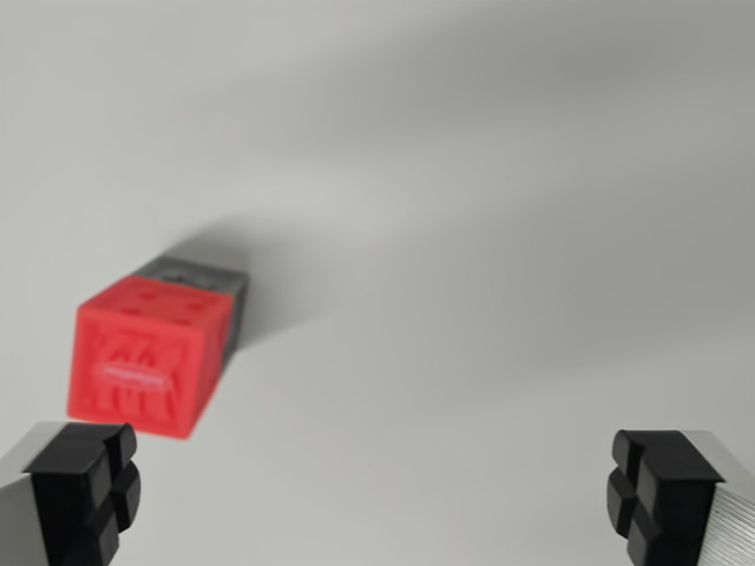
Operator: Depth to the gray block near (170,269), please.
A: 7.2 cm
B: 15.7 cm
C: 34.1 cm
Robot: C: 34.1 cm
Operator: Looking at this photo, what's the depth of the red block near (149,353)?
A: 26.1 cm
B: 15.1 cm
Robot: A: 26.1 cm
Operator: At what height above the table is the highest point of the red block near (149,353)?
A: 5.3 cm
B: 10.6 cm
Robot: B: 10.6 cm
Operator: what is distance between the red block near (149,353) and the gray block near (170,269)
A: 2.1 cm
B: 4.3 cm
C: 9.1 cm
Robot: C: 9.1 cm
